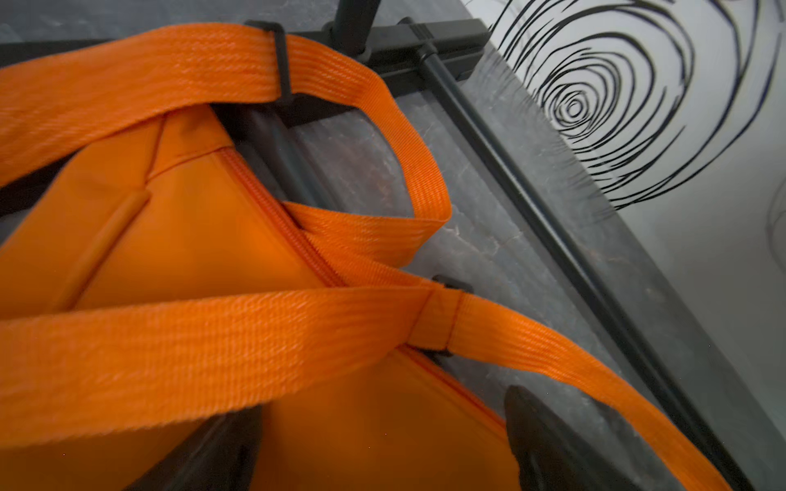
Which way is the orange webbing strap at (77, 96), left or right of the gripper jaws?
left
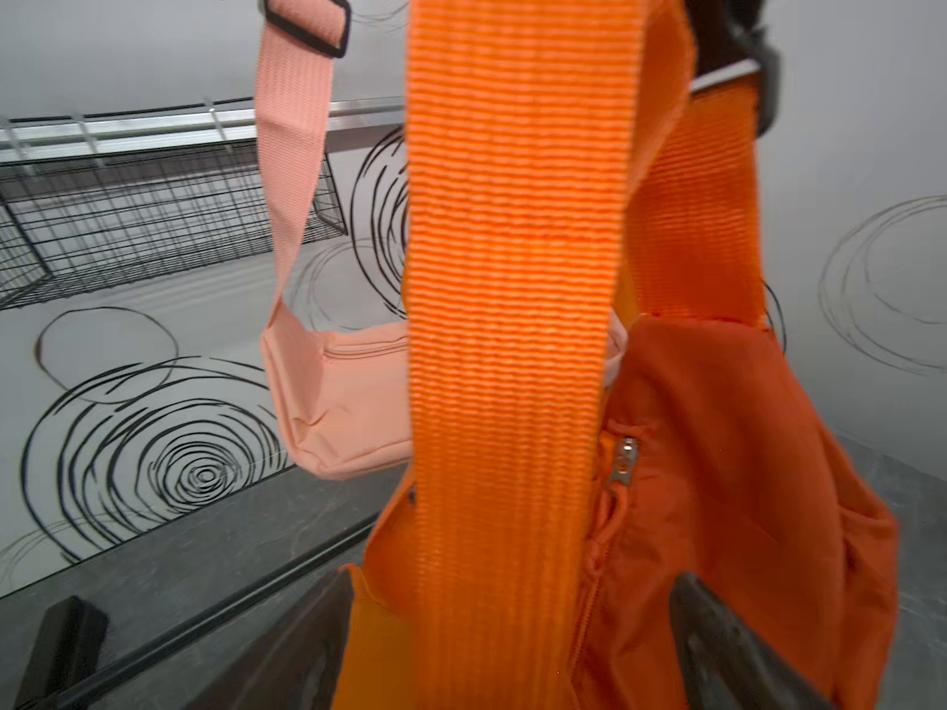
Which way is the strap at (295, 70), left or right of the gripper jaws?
left
